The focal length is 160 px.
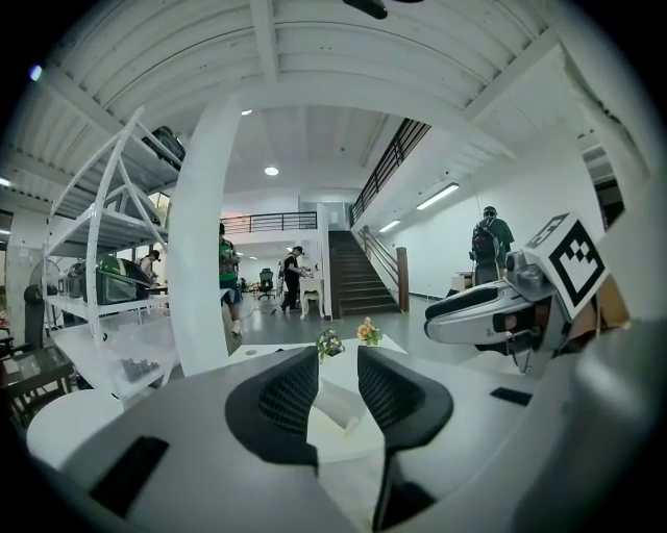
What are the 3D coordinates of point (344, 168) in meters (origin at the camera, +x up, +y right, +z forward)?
(3.769, 0.350, 5.204)

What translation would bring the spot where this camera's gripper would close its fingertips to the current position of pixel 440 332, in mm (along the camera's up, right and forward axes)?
(-8, 96, 24)

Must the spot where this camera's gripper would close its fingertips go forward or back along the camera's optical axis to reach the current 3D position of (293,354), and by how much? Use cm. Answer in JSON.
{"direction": "back", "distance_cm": 2.7}

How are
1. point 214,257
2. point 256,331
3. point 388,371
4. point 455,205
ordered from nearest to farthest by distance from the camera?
1. point 388,371
2. point 214,257
3. point 256,331
4. point 455,205

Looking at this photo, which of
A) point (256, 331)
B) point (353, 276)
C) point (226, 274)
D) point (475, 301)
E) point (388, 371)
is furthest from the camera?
point (353, 276)

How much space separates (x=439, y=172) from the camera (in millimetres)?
2200

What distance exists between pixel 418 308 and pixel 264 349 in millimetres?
3079

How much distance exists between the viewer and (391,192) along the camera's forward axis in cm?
308.8

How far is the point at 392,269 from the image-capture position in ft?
10.747

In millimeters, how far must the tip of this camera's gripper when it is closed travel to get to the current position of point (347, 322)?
2566

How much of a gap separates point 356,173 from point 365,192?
4.270ft

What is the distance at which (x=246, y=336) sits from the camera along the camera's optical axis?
79.22 inches

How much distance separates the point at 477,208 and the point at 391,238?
2977mm

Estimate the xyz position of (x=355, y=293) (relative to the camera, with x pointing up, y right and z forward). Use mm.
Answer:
(-482, 444, 3295)

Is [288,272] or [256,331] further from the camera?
[288,272]

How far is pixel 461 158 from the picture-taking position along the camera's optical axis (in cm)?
177.3

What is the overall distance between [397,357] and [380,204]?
13.394 ft

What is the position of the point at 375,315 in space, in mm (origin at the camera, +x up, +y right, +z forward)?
(-840, 749, 2790)

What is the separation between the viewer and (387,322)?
2.456 meters

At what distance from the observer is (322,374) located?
51.1 centimetres

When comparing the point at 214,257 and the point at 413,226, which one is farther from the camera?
the point at 413,226

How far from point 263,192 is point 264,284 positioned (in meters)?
3.654

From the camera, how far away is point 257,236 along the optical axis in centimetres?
546.7

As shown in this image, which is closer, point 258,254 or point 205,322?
point 205,322

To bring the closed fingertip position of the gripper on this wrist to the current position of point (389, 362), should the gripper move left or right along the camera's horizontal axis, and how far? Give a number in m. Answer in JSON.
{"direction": "right", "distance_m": 0.021}

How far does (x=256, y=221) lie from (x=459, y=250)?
20.853 feet

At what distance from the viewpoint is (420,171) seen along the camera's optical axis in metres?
2.191
